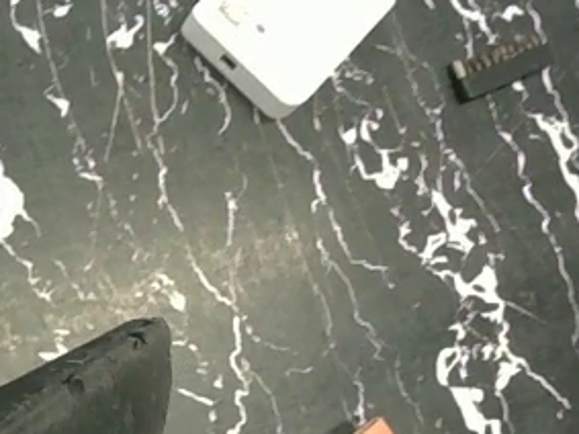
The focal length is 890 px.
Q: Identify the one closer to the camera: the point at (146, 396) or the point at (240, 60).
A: point at (146, 396)
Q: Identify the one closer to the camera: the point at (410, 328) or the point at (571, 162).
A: point at (410, 328)
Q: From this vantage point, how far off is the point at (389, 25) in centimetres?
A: 51.2
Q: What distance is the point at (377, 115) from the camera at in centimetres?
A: 49.3
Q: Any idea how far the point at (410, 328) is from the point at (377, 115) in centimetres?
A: 11.9
